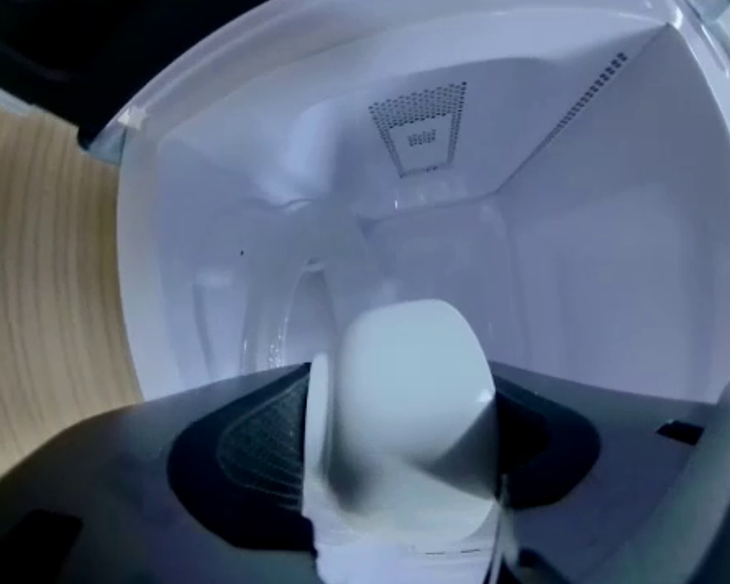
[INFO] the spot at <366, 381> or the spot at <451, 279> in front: spot at <366, 381>
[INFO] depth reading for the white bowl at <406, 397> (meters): 0.075
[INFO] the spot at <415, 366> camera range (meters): 0.077
